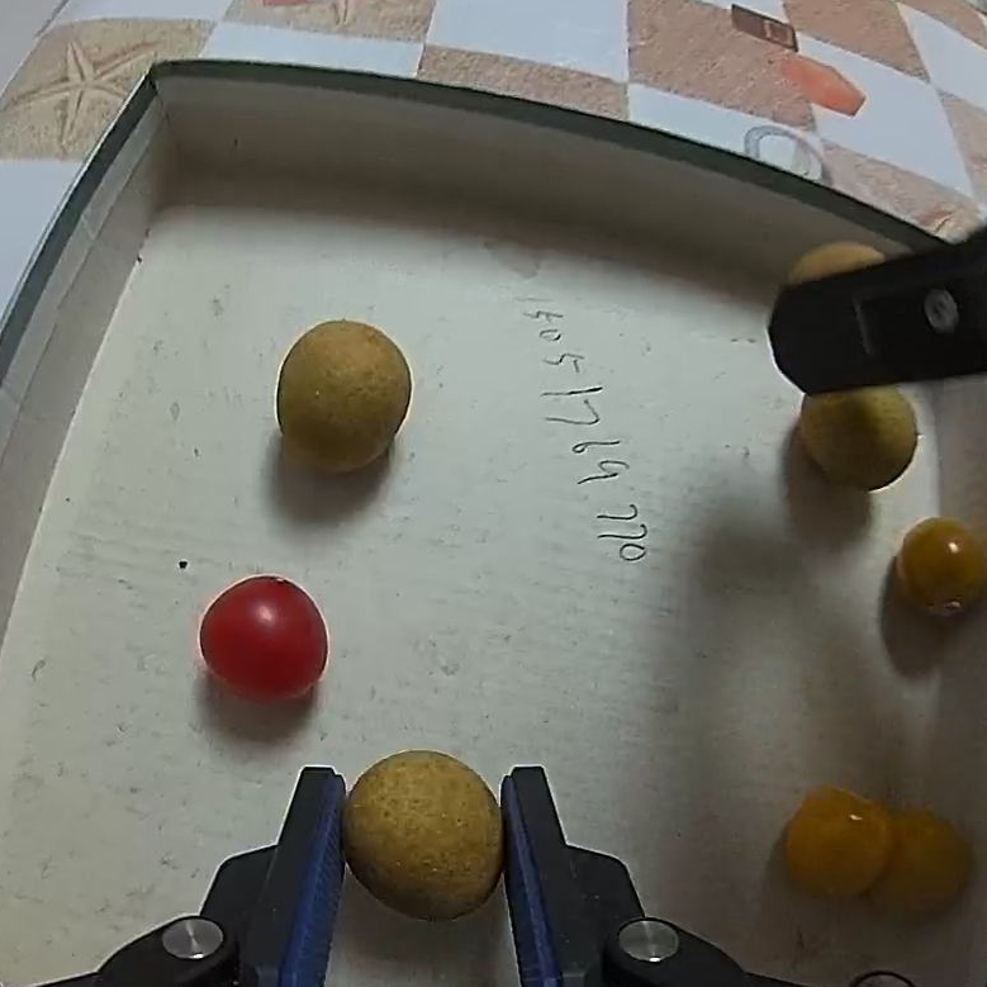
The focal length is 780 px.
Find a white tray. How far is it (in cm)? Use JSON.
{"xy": [165, 145], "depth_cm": 15.8}
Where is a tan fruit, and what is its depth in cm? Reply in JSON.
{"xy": [421, 835], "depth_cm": 11.3}
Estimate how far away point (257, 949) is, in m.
0.080
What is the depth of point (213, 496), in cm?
15.1
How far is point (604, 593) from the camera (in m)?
0.150
